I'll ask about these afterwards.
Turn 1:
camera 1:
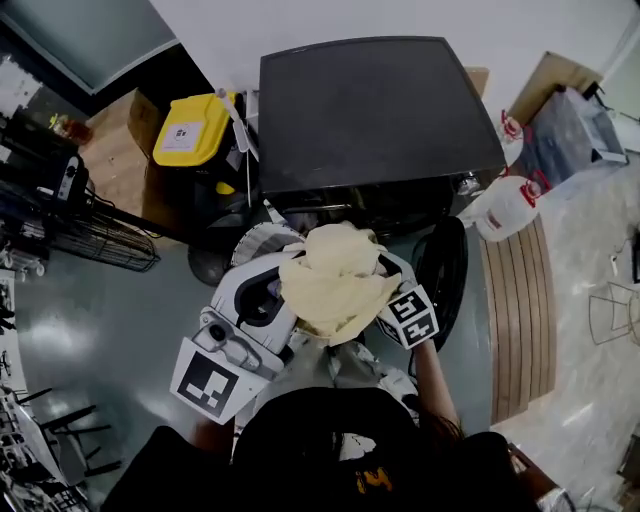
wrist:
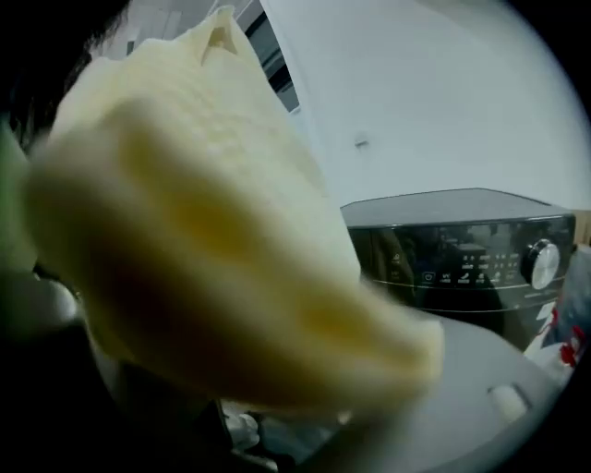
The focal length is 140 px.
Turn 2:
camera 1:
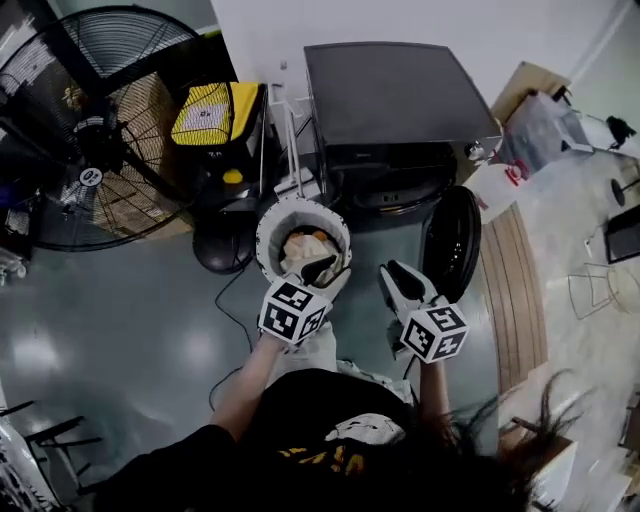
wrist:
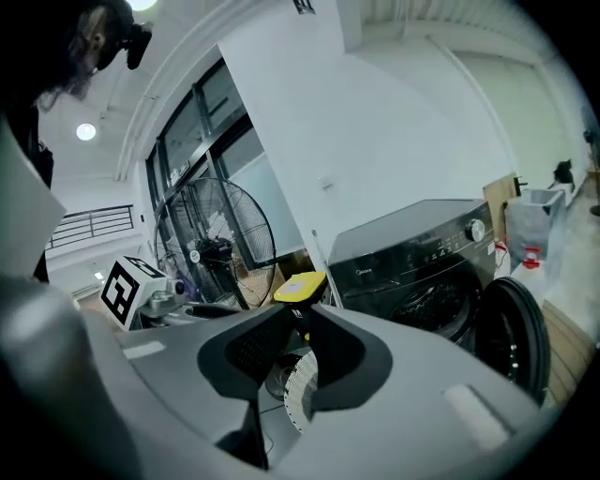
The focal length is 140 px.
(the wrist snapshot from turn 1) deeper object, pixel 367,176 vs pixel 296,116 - Pixel 296,116
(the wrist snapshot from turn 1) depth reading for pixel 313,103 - 32.5 in
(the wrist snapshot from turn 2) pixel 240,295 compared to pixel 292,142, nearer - Pixel 240,295
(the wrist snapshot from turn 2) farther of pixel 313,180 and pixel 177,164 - Pixel 177,164
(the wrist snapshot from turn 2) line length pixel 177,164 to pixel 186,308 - 135.9 in
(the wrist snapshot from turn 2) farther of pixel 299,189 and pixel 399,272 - Pixel 299,189
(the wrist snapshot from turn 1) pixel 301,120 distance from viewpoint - 49.9 in
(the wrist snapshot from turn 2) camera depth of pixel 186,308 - 5.6 in
